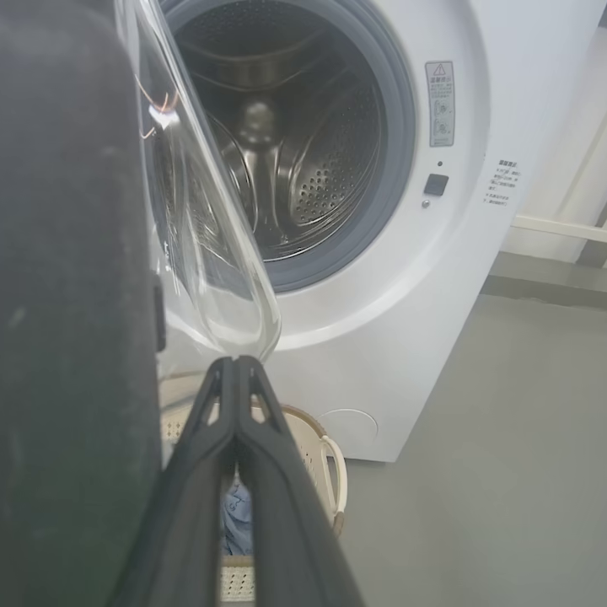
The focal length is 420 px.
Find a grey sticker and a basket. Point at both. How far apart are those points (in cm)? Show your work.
Grey sticker: at (439, 68), depth: about 39.5 cm
Basket: at (316, 445), depth: about 55.2 cm
Gap across the image: about 42.7 cm
Depth gap = 55.2 - 39.5 = 15.7 cm
Straight-line distance = sqrt(gap across the image^2 + depth gap^2) = sqrt(42.7^2 + 15.7^2) = 45.5 cm
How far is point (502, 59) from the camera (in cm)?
37.6
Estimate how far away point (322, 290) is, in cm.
52.6
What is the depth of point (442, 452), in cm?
72.2
